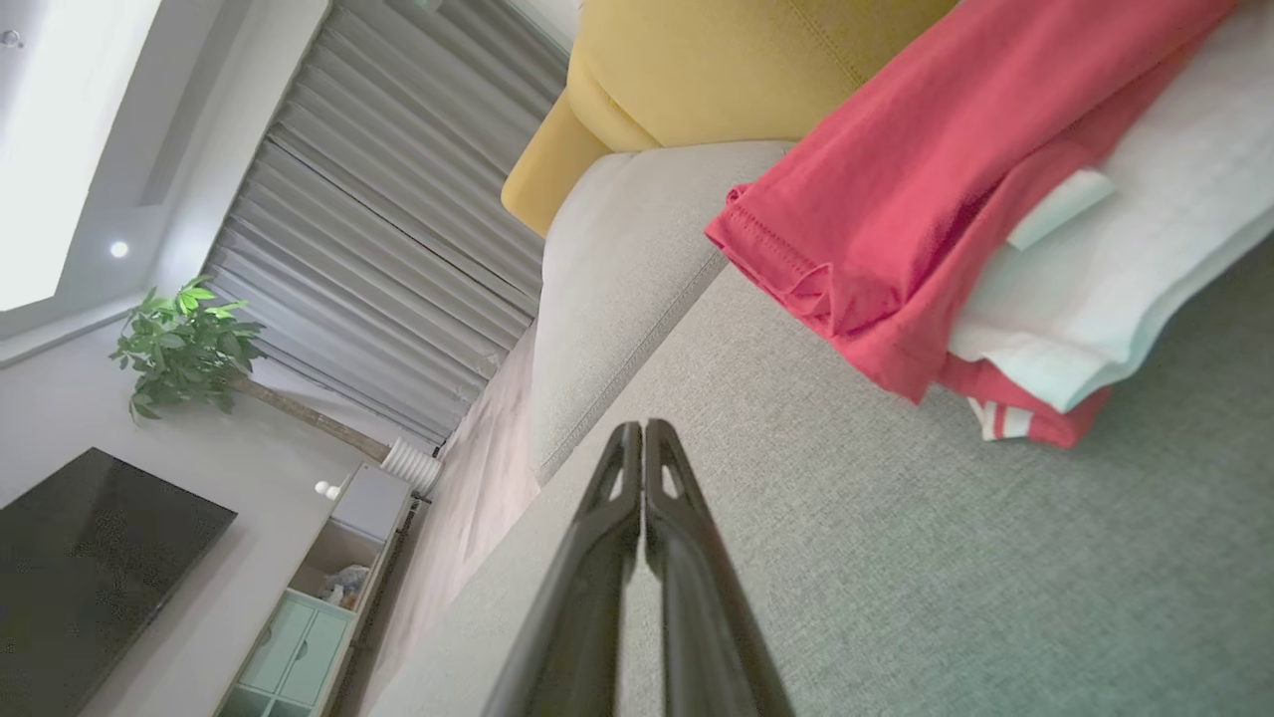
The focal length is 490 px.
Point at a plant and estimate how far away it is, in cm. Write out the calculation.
Pixel: (183, 343)
Edges: (111, 357), (254, 340)
Apparent span = sqrt((254 - 111)^2 + (357 - 340)^2) = 144 px
Physical span ≈ 77.9 cm
Distance from the camera = focal length * physical span / apparent span = 490 * 77.9 / 144 = 265.1 cm
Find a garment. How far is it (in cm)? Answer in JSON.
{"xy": [936, 218], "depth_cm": 14.1}
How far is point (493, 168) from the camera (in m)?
3.257
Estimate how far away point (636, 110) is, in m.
1.282
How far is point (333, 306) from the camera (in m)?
3.448
